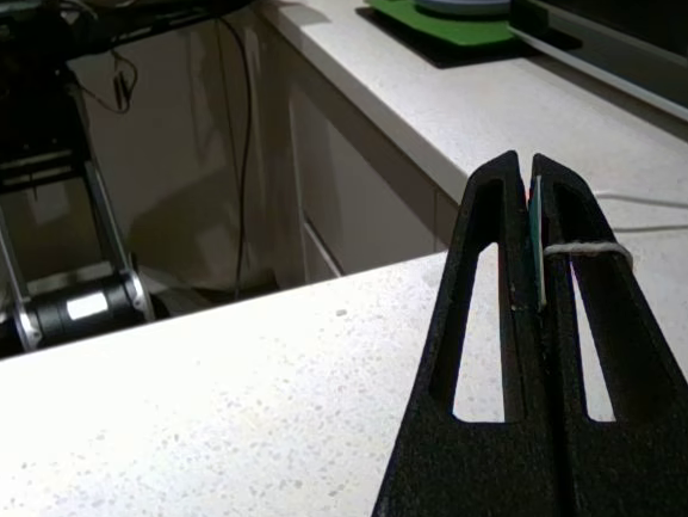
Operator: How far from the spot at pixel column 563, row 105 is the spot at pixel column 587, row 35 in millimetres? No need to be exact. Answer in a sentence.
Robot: The real-world distance between the spot at pixel column 587, row 35 and the spot at pixel column 563, row 105 is approximately 78 millimetres.
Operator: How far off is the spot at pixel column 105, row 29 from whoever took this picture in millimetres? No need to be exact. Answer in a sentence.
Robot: The spot at pixel column 105, row 29 has a depth from the camera of 1242 millimetres.
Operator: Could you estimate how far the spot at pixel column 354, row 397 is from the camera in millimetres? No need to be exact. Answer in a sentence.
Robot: The spot at pixel column 354, row 397 has a depth from the camera of 453 millimetres.
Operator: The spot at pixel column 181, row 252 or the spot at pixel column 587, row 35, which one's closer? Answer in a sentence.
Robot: Of the spot at pixel column 587, row 35 and the spot at pixel column 181, row 252, nearest the camera position is the spot at pixel column 587, row 35.
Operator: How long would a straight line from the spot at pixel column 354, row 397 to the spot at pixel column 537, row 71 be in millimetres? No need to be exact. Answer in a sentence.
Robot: A string stretched from the spot at pixel column 354, row 397 to the spot at pixel column 537, row 71 would measure 579 millimetres.
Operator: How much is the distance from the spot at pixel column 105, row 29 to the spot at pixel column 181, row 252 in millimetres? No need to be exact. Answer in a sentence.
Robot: The segment joining the spot at pixel column 105, row 29 and the spot at pixel column 181, row 252 has a length of 685 millimetres.
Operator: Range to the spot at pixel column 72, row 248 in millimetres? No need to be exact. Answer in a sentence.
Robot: The camera's distance to the spot at pixel column 72, row 248 comes out to 1777 millimetres.
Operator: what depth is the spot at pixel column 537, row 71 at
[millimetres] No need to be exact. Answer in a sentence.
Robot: Relative to the camera, the spot at pixel column 537, row 71 sits at a depth of 896 millimetres.
